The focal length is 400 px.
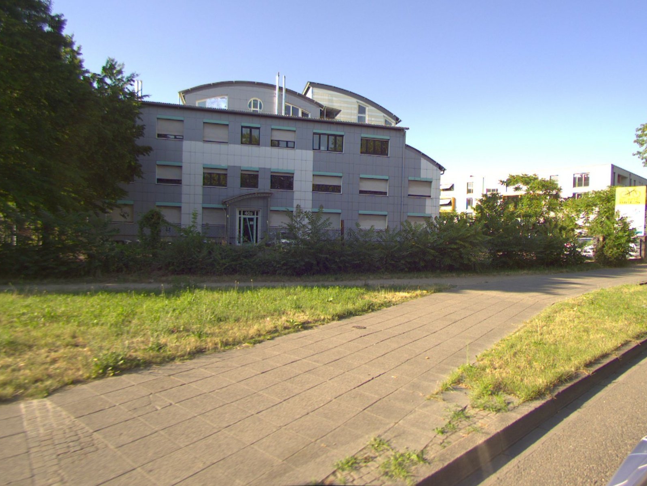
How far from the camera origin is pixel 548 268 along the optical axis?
14891 mm

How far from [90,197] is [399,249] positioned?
69.6ft

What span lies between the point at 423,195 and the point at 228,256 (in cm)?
2687

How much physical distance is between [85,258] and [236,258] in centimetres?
422

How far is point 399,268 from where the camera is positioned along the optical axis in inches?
523

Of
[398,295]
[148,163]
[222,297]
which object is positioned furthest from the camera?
[148,163]

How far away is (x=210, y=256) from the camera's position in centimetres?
1268

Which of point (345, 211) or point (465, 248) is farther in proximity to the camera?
point (345, 211)

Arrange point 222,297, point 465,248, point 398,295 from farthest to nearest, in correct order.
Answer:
point 465,248 → point 398,295 → point 222,297

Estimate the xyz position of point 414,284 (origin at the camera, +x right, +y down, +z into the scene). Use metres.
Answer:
(2.27, 1.00, 9.93)

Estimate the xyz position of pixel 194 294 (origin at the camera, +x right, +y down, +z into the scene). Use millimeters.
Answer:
(-2358, 909, 7409)

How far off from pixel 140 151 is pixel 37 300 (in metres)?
24.2

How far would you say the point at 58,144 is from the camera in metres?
19.4

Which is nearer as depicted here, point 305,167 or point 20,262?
point 20,262

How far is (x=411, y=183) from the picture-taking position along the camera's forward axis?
36.1m

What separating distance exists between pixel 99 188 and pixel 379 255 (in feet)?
59.9

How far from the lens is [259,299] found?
24.1 ft

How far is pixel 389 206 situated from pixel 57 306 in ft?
102

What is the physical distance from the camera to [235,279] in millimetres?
11320

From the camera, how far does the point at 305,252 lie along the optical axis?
40.4 feet

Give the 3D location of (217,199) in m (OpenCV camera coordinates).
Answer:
(-8.43, -3.31, 32.18)

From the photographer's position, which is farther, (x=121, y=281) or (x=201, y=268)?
(x=201, y=268)

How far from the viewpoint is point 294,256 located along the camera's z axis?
12203 millimetres
